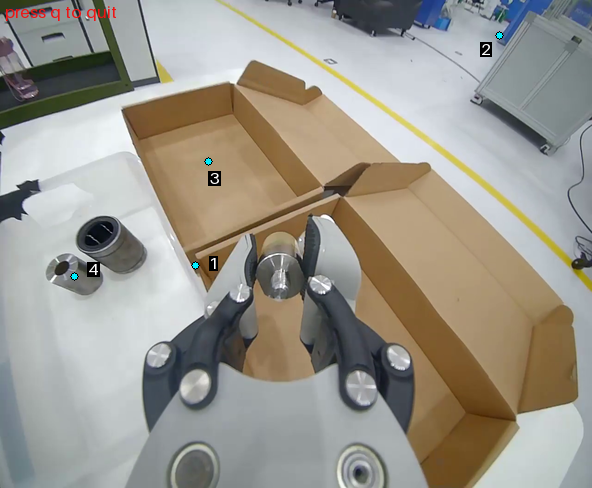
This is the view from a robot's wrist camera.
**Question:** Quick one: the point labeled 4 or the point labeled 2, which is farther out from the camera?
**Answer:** point labeled 2

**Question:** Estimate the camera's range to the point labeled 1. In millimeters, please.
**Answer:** 265

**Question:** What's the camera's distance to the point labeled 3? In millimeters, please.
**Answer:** 413

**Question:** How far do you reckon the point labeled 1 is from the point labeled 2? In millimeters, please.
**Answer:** 8534

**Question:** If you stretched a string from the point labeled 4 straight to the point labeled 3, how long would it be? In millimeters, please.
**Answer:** 268

